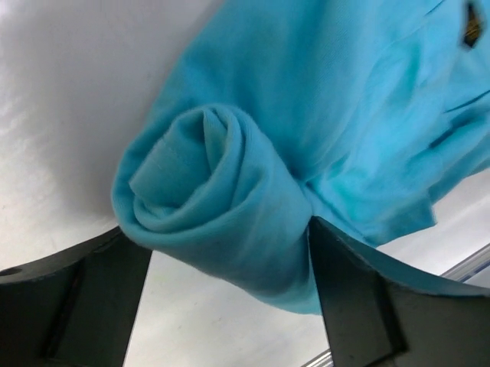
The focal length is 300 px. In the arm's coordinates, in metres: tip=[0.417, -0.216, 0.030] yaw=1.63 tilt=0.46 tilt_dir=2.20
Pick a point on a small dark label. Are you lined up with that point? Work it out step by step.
Small dark label: pixel (473, 32)
Spot straight below the gripper: (231, 221)
Error right in the picture ≈ 0.134 m
Error up in the picture ≈ 0.076 m
Picture right, in the arm's axes = (cos(yaw), sin(yaw)) = (cos(1.63), sin(1.63)) = (-0.059, 0.998)
Picture up, in the arm's axes = (-sin(yaw), cos(yaw)) = (-0.998, -0.059)
Move = error right * picture right + error up * picture up = 0.134 * (-0.059, 0.998) + 0.076 * (-0.998, -0.059) = (-0.084, 0.129) m
Goal = tip + move = (0.417, -0.216) + (-0.084, 0.129) = (0.333, -0.087) m
Distance to move = sqrt((-0.084)^2 + 0.129^2) = 0.154 m
Lined up (within 0.02 m)? 0.154 >= 0.02, so no
